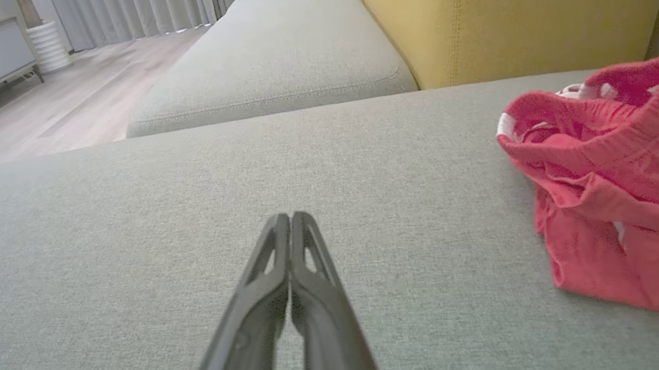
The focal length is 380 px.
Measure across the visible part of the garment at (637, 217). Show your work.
Actual span ≈ 12.4 cm
Opposite edges: (637, 63), (637, 306)
Span in pixels = 306 - 63 = 243 px
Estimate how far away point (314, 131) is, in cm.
40.5
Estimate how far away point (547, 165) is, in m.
0.215
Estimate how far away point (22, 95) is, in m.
2.677
